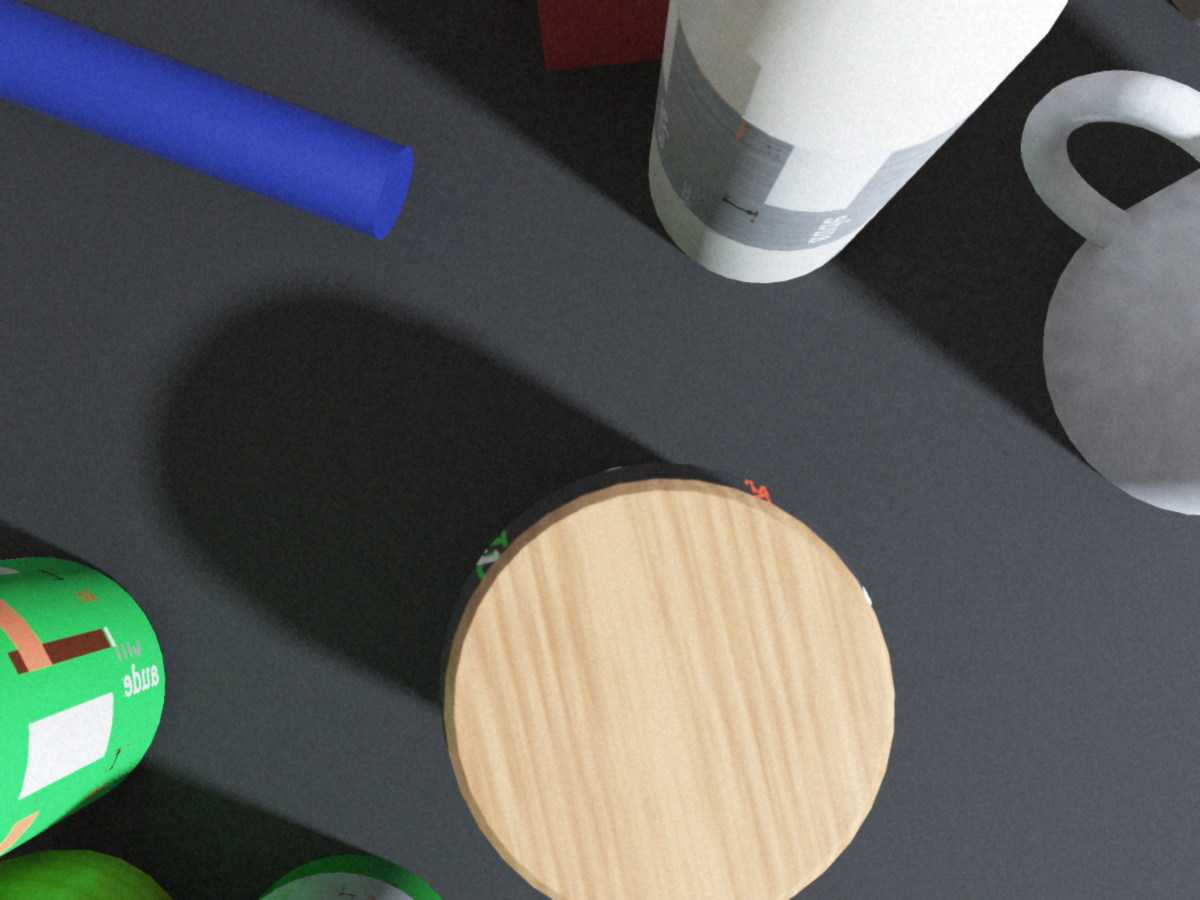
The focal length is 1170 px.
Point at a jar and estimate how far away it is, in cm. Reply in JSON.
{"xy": [666, 691], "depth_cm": 19.7}
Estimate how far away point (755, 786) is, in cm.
19.6
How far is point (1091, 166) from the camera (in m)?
0.312
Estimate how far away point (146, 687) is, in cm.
28.9
